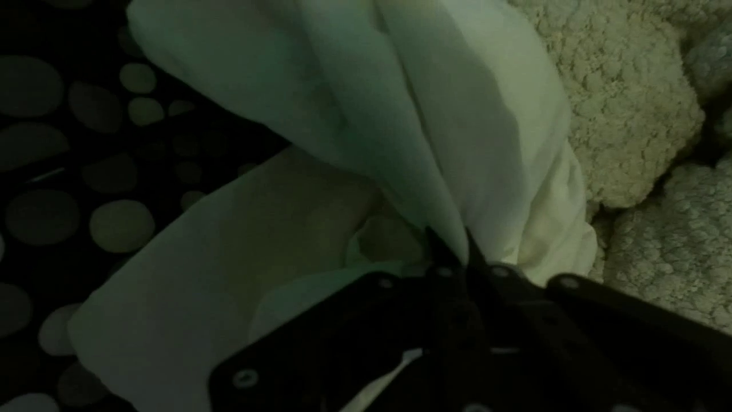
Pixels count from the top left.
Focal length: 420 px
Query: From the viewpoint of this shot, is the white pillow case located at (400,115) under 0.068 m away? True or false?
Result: false
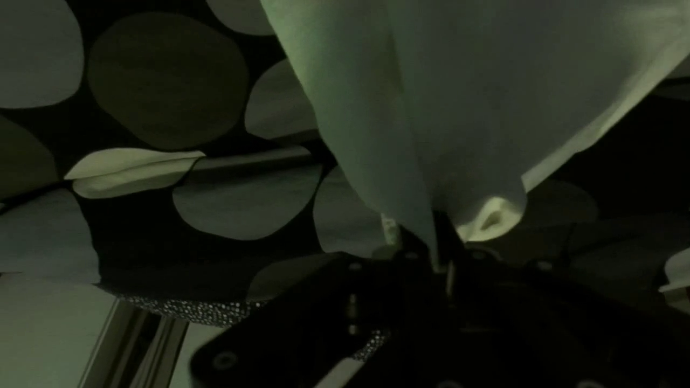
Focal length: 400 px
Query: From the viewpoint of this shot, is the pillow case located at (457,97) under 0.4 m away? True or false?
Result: true
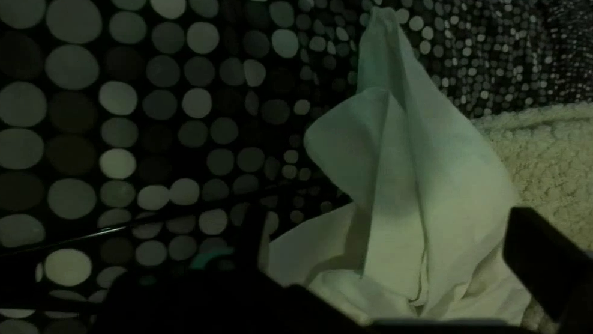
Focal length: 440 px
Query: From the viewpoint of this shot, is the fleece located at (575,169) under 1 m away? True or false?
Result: true
